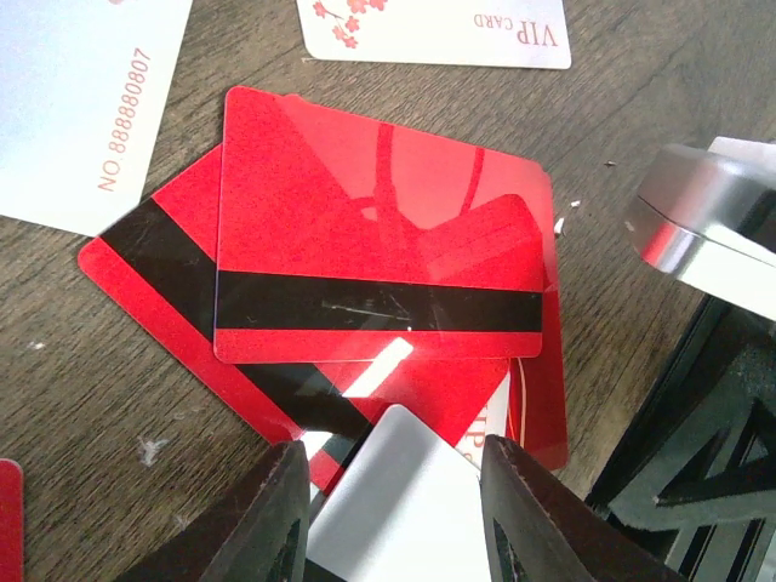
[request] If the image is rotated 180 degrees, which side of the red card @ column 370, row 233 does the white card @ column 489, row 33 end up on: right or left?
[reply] left
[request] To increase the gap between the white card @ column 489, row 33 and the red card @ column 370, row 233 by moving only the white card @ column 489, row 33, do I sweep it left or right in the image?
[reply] right
